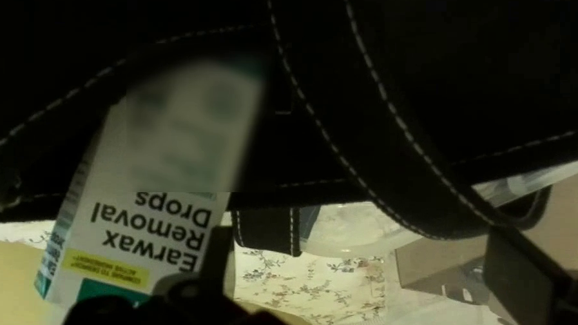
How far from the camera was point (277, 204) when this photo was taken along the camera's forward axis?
7.38 inches

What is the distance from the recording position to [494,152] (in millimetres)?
169

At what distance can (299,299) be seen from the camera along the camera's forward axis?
39.53 inches

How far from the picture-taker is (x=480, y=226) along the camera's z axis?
0.517 ft

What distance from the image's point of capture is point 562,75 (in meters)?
0.163

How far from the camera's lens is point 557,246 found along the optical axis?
2.059 ft

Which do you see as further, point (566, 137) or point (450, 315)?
point (450, 315)

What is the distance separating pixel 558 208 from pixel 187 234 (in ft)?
2.069

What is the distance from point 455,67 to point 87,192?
12.6 centimetres

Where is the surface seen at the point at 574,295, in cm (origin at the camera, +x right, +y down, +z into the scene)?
(6.8, 3.2, 11.3)

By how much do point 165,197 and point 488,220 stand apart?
10.5 cm

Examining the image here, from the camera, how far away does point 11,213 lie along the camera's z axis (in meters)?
0.141

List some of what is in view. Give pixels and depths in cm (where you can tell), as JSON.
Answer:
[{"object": "bag strap", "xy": [394, 137]}, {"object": "white box", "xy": [136, 240], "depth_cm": 14.3}]

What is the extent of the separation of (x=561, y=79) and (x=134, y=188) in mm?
144

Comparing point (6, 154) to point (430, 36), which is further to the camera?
point (430, 36)

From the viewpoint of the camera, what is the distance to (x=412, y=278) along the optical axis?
813mm

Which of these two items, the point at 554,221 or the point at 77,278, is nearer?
the point at 77,278

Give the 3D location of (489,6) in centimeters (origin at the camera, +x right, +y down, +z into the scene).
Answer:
(6.6, -5.1, 16.1)
